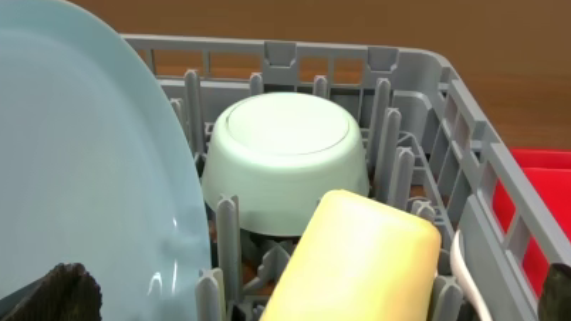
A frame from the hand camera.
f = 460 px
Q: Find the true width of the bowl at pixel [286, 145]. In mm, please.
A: Approximately 102 millimetres
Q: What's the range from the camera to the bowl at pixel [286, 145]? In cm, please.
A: Approximately 28.7 centimetres
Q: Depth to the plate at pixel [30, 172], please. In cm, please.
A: Approximately 16.4 centimetres
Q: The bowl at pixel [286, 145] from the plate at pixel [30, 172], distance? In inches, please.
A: Approximately 5.8 inches
